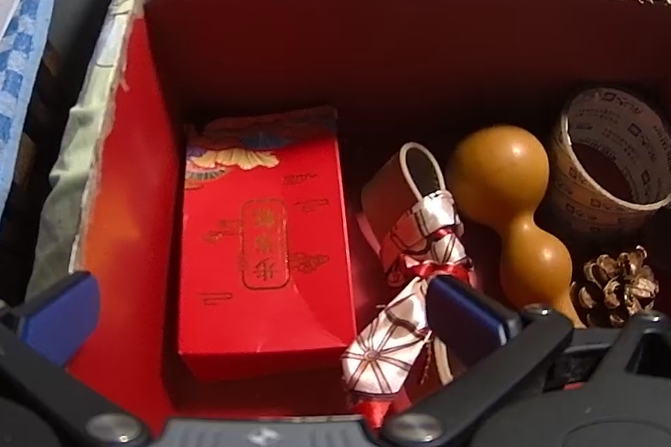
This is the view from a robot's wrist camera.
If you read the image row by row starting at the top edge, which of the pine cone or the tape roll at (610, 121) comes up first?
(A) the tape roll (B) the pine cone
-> (A) the tape roll
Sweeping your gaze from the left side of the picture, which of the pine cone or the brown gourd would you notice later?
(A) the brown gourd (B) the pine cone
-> (B) the pine cone
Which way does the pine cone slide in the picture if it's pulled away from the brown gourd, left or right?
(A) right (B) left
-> (A) right
